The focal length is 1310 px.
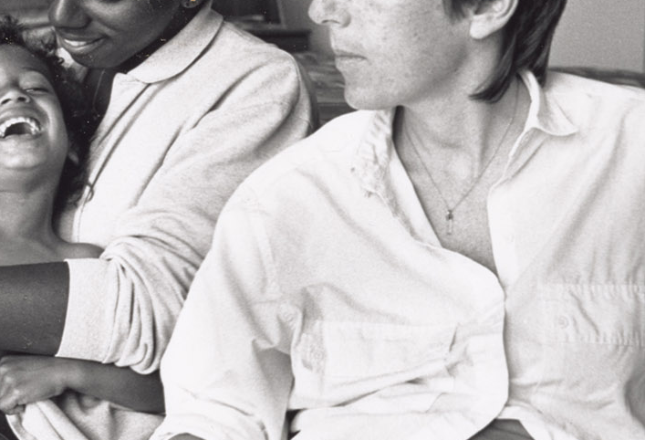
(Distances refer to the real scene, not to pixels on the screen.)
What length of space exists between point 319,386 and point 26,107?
0.51 m

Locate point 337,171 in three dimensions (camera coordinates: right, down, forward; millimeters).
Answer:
(14, -48, 1286)

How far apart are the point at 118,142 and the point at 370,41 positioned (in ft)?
1.46

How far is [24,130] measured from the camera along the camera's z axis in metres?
1.51

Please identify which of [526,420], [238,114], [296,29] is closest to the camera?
[526,420]

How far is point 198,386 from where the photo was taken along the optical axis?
1.24m

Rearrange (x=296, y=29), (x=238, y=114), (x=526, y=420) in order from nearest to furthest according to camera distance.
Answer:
(x=526, y=420)
(x=238, y=114)
(x=296, y=29)

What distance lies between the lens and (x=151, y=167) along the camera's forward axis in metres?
1.51

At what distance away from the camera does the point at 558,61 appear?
217 inches

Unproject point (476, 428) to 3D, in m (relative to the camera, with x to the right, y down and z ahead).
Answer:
(0.14, 0.19, 1.20)

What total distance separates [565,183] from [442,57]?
0.56 feet

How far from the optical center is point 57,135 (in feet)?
4.98

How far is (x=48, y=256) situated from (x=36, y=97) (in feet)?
0.62

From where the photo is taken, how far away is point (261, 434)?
125cm

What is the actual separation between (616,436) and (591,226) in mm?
200

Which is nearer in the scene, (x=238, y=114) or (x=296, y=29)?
(x=238, y=114)

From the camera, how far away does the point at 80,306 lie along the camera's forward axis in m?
1.36

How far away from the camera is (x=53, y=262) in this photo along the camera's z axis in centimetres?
140

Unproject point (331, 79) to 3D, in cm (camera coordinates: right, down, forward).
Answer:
(2, -32, 303)

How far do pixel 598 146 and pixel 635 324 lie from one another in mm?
176

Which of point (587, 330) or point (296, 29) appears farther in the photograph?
point (296, 29)

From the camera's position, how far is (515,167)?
125cm

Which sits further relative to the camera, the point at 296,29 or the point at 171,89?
the point at 296,29
